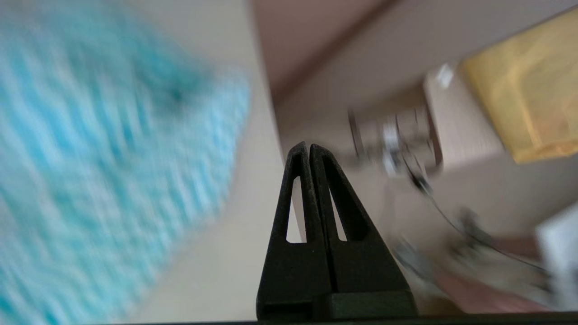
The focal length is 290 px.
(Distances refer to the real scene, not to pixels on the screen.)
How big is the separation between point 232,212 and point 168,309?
116mm

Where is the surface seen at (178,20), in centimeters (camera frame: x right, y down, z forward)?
(-12.6, -16.0, 32.7)

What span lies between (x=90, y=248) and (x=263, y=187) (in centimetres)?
18.2

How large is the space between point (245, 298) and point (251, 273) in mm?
27

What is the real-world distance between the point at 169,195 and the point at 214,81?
0.467 ft

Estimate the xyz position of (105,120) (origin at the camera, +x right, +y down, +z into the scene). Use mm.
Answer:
(-152, -35, 239)

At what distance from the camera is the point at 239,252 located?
0.335m

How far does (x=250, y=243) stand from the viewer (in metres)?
0.341

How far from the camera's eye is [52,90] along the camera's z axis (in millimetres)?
220

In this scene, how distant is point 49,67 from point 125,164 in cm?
9.1

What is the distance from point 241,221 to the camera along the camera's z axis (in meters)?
0.339

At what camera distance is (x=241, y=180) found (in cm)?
34.4

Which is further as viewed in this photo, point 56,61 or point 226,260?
point 226,260

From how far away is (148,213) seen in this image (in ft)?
0.792

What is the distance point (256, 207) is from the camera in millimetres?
348

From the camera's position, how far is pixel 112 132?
0.240 metres

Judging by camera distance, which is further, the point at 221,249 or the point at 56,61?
the point at 221,249

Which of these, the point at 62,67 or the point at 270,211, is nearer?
the point at 62,67

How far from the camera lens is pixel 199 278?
1.030 ft

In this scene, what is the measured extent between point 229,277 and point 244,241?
0.139 ft

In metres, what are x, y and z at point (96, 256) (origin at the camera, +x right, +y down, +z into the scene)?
(-0.151, 0.072, 0.226)
